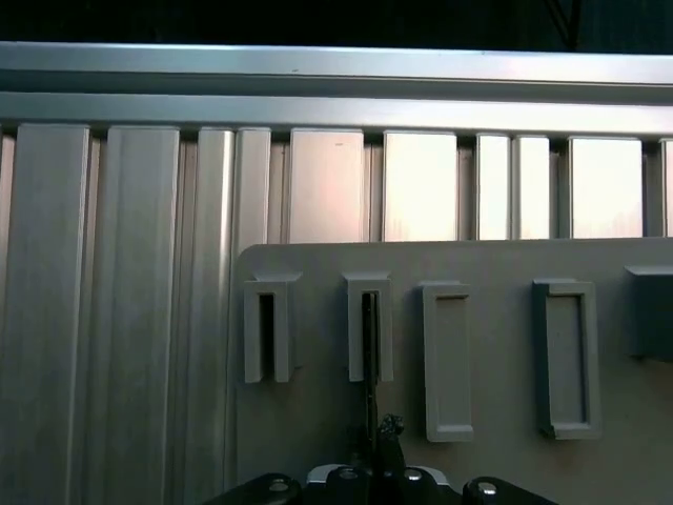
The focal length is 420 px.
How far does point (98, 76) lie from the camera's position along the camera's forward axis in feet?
0.578

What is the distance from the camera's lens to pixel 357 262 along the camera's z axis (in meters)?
0.167

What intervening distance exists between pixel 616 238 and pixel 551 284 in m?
0.038

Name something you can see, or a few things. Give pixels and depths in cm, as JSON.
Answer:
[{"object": "grey holder plate", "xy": [610, 463], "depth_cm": 16.5}, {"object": "ribbed aluminium table", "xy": [137, 316], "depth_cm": 17.2}]

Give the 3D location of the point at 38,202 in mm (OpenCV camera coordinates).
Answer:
(-125, -23, 174)

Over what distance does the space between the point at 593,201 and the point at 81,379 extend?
0.741ft

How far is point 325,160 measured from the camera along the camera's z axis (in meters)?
0.174

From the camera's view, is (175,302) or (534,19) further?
(534,19)

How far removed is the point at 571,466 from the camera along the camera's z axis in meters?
0.165

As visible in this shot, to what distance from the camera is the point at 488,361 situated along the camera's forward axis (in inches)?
6.52

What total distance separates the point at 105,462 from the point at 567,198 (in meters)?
0.222

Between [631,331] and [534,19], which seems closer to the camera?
[631,331]

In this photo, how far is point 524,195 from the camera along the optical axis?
174mm

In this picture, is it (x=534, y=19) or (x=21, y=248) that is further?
(x=534, y=19)

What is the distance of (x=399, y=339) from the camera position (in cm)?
16.6

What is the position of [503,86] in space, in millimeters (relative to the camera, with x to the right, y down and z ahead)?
(71, -72, 175)

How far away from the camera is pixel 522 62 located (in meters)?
0.175

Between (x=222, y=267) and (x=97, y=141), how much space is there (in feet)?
0.257
